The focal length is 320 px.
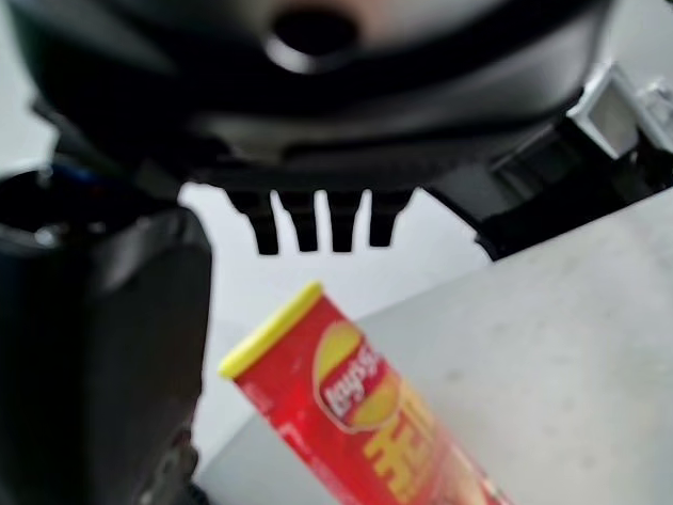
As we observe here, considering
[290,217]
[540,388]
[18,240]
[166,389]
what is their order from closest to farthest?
[18,240]
[166,389]
[290,217]
[540,388]

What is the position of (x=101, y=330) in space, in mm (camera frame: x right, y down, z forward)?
(-35, 12, 47)

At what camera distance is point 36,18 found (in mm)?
45

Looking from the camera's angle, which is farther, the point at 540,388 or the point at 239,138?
the point at 540,388

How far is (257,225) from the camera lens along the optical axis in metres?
0.121

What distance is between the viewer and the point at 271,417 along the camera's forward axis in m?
0.121

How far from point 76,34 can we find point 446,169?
0.212 ft

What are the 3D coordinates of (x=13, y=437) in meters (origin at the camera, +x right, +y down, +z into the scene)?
(-0.048, 0.027, 0.045)

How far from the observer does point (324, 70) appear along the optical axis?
0.165 feet

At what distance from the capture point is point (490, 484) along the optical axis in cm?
14.2

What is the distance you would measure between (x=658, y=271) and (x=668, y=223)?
0.252 ft

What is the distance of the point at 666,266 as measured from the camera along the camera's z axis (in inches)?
10.65

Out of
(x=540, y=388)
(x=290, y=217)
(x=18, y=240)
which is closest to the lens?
(x=18, y=240)

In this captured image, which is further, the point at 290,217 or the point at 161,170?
the point at 290,217

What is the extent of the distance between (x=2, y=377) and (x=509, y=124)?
8.8 cm

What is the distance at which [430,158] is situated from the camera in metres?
0.063

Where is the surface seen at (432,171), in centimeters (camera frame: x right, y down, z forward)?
(2.0, -1.7, 6.8)

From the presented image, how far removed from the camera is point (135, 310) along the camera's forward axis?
52mm

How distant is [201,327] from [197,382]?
15 mm

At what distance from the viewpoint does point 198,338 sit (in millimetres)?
69

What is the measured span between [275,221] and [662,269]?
0.334 m

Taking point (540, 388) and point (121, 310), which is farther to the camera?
point (540, 388)
